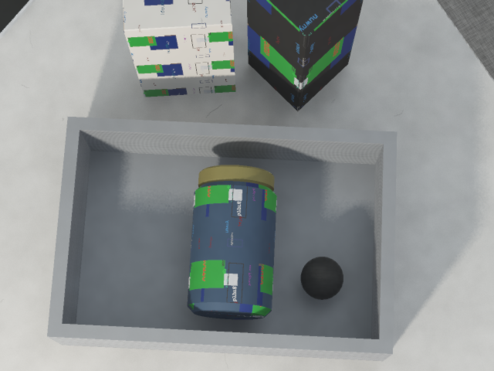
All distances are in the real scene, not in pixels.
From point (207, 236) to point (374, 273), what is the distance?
0.16 metres

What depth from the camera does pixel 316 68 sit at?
3.232 feet

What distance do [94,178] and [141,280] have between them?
0.362 feet

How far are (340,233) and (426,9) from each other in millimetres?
248

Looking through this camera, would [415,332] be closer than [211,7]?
No

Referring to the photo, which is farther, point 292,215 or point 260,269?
point 292,215

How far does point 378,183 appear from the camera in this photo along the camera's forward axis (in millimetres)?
1007

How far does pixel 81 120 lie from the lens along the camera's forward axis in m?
0.99

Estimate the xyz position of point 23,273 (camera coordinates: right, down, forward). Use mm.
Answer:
(-212, 83, 1029)

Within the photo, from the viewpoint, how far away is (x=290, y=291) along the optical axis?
3.346ft

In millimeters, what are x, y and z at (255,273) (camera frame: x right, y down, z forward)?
(7, 77, 954)

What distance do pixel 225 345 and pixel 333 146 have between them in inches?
8.21

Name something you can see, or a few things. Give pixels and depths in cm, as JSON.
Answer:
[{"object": "ball", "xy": [322, 277], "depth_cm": 98.3}]

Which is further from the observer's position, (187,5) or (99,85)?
(99,85)

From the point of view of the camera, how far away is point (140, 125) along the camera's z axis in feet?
3.23

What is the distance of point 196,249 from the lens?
0.97m

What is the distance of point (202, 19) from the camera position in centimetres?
90.3

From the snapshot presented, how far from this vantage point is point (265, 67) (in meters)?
1.04
